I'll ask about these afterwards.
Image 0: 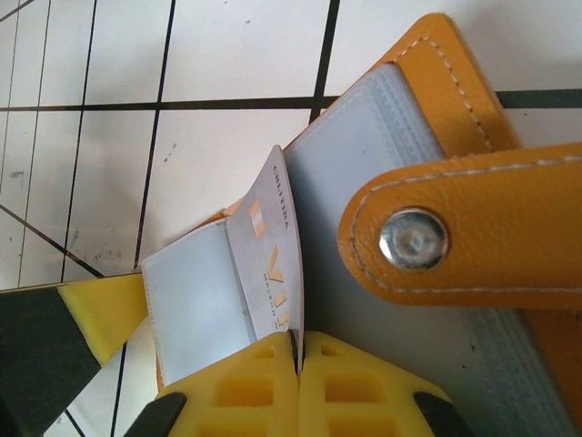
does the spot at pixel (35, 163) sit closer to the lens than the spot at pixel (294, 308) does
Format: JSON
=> {"estimate": false}
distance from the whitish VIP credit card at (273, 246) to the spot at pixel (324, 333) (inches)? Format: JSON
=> {"estimate_in": 1.1}
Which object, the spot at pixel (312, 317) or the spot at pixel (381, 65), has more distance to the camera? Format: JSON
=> {"estimate": "spot at pixel (312, 317)"}
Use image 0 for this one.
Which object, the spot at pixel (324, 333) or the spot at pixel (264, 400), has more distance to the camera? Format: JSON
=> {"estimate": "spot at pixel (324, 333)"}
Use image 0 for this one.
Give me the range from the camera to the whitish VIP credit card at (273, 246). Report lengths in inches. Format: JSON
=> {"estimate_in": 4.0}
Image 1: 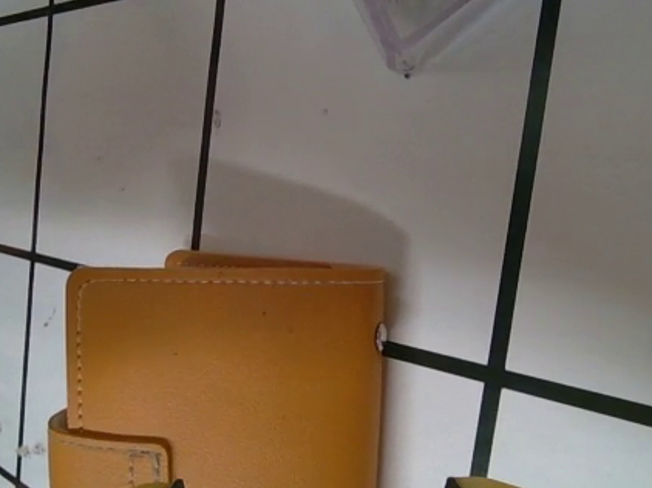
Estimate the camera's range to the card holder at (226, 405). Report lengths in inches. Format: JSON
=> {"estimate_in": 5.5}
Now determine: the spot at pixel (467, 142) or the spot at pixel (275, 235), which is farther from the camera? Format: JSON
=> {"estimate": "spot at pixel (275, 235)"}
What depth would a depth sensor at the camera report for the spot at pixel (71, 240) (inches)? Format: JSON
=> {"estimate_in": 9.2}
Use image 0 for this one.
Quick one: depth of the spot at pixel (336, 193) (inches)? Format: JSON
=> {"estimate_in": 3.3}
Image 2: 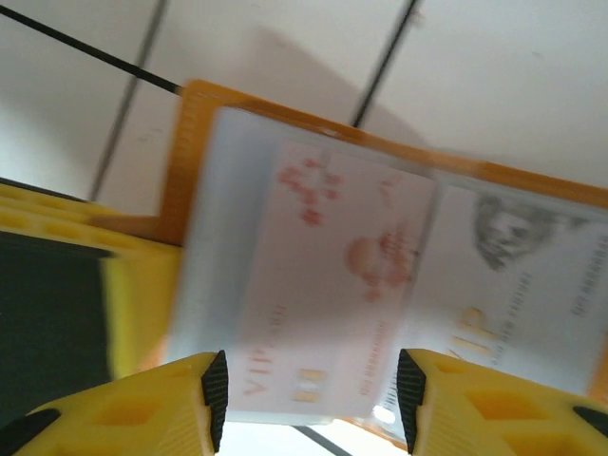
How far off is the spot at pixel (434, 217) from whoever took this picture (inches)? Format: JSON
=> {"estimate_in": 4.8}
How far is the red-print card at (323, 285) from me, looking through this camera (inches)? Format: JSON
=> {"estimate_in": 4.7}
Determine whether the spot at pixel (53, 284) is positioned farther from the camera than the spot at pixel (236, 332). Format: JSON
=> {"estimate": false}
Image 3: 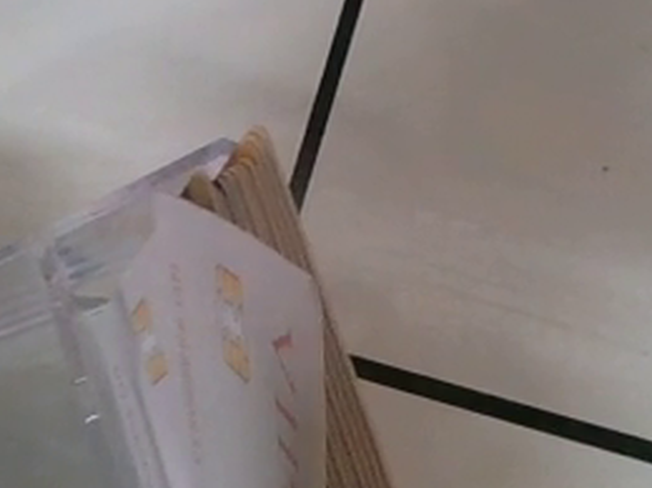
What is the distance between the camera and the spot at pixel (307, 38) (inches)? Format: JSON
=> {"estimate_in": 8.1}
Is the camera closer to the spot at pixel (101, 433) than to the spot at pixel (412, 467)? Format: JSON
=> {"estimate": true}
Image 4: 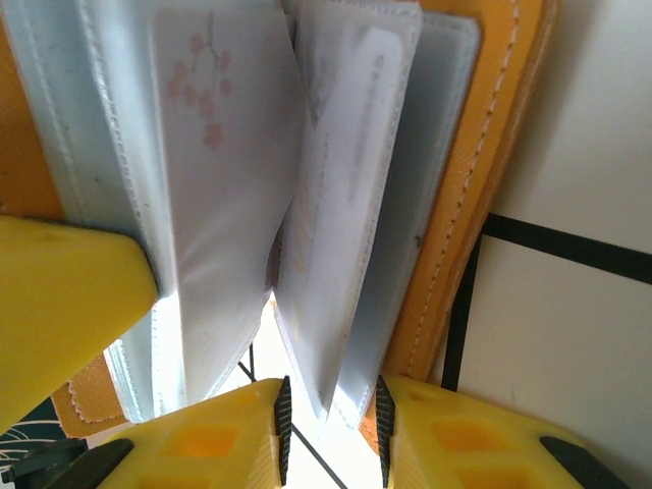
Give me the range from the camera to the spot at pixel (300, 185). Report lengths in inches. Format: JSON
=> {"estimate_in": 3.6}
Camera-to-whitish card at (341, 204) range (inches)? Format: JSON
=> {"estimate_in": 3.0}
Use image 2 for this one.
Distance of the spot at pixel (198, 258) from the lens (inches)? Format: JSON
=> {"estimate_in": 4.2}
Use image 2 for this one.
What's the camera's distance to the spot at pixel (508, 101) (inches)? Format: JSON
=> {"estimate_in": 4.8}
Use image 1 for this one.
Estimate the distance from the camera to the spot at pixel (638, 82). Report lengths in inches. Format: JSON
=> {"estimate_in": 4.7}
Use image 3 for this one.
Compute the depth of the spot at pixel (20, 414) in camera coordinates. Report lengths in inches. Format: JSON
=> {"estimate_in": 6.0}
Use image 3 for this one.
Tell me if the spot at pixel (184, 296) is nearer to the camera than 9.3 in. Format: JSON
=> {"estimate": true}
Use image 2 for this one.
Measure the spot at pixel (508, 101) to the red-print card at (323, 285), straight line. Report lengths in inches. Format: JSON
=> {"estimate_in": 3.4}
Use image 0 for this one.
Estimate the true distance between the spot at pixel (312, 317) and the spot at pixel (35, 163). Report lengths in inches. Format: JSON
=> {"estimate_in": 12.5}
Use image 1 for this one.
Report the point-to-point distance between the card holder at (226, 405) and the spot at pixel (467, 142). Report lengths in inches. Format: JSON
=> {"estimate_in": 3.2}
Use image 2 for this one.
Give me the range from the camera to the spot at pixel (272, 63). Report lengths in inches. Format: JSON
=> {"estimate_in": 5.7}
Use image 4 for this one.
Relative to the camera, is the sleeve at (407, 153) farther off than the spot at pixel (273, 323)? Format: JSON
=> {"estimate": false}
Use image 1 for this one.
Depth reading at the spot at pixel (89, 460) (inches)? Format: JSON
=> {"estimate_in": 5.6}
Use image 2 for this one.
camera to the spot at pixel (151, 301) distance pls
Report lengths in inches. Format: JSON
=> {"estimate_in": 3.9}
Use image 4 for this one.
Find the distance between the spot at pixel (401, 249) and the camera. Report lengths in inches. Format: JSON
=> {"estimate_in": 3.0}
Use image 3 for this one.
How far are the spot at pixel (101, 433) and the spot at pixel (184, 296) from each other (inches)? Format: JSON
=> {"estimate_in": 1.2}
